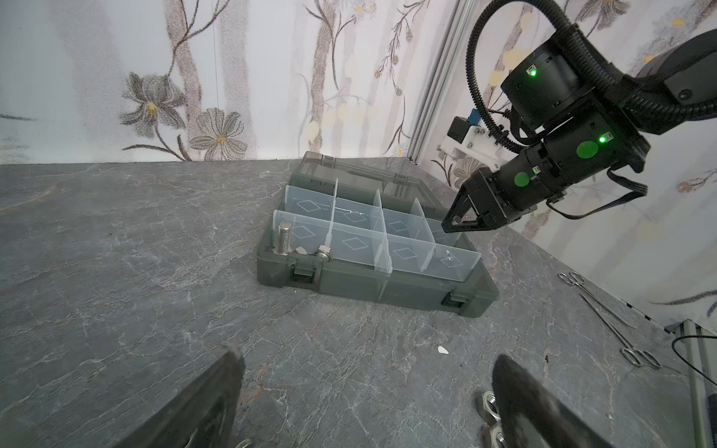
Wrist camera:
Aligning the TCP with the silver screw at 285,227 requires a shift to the left.
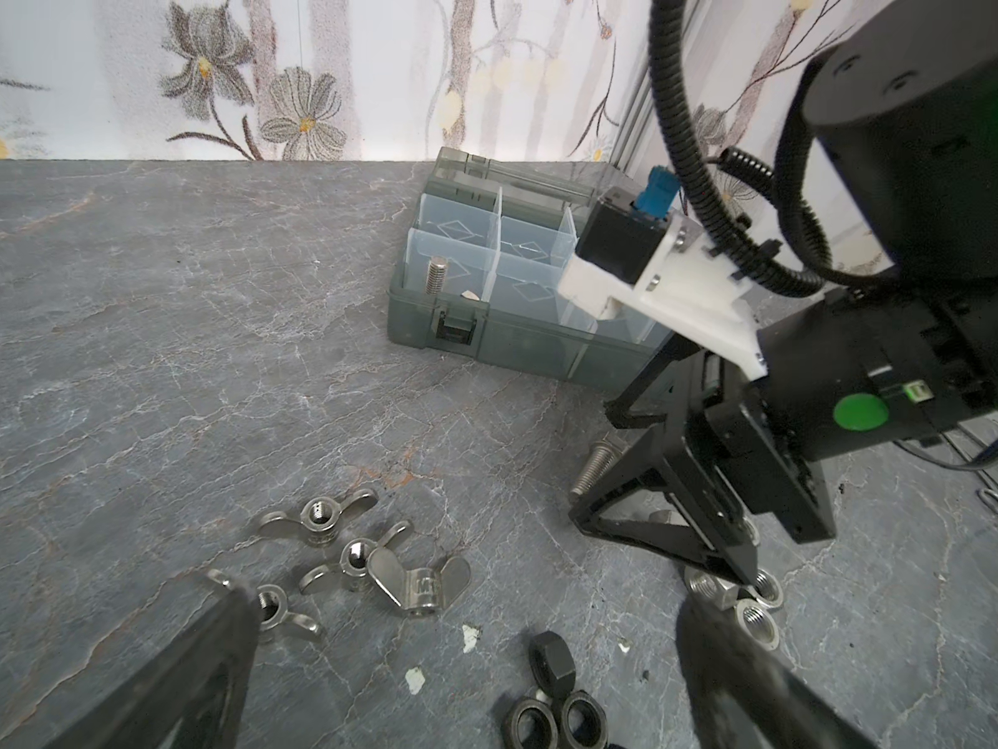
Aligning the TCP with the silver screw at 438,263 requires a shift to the left.
